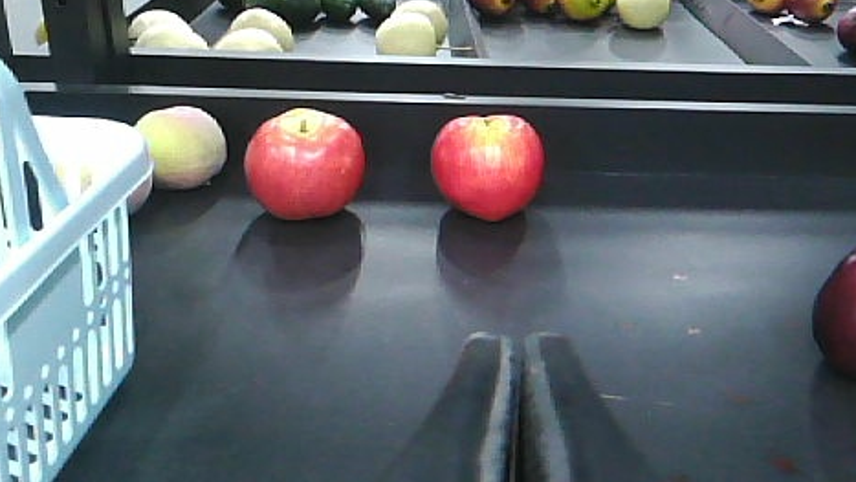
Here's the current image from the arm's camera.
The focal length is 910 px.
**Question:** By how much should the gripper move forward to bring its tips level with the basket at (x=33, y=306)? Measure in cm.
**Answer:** 27.5 cm

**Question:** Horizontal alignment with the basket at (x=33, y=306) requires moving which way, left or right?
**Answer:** left

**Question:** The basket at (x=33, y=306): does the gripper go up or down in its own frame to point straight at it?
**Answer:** down

